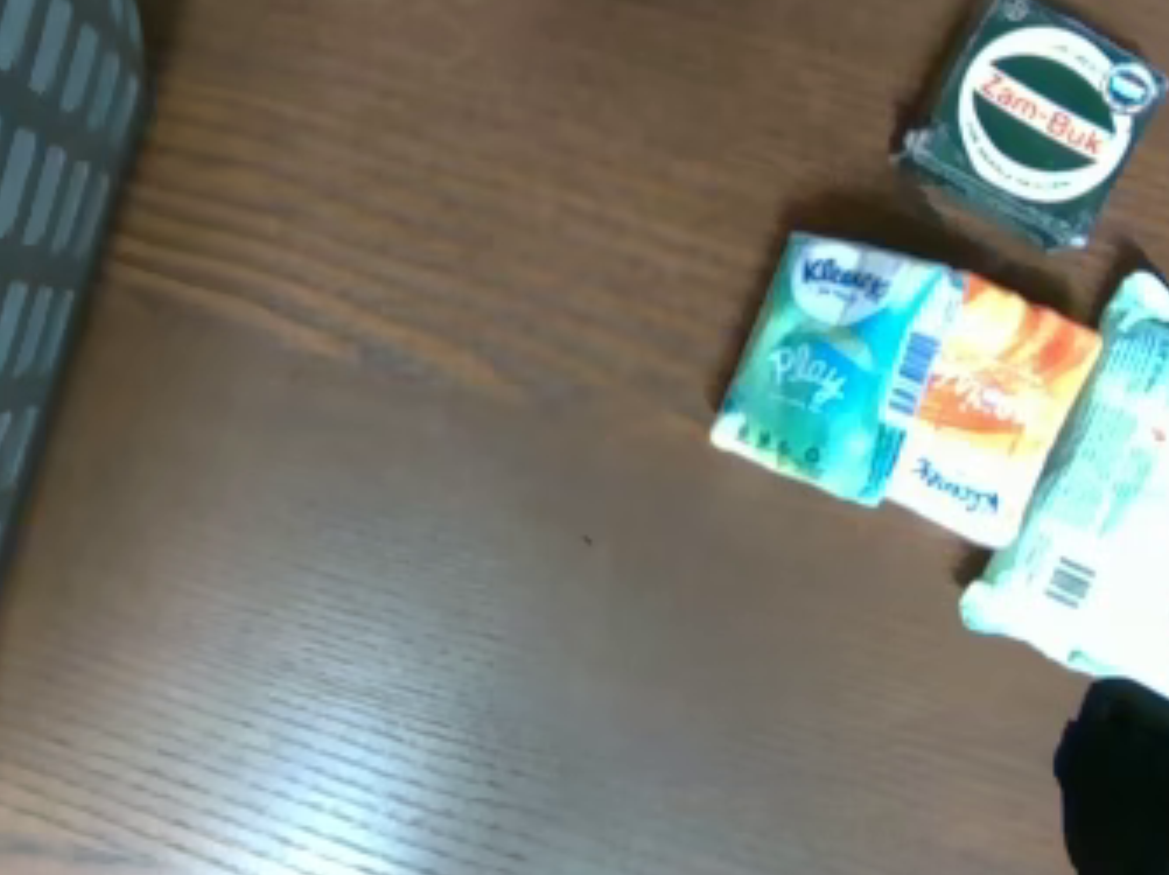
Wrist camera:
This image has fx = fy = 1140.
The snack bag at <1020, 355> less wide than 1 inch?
No
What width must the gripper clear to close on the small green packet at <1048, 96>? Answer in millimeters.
Approximately 63 millimeters.
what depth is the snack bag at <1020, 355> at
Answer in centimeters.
I'd say 35.1 centimeters.
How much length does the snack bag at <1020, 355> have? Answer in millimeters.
I'd guess 73 millimeters.
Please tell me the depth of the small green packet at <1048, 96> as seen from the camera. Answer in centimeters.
Depth: 35.8 centimeters.
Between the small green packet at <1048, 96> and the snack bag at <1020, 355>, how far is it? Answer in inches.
Roughly 3.3 inches in a straight line.
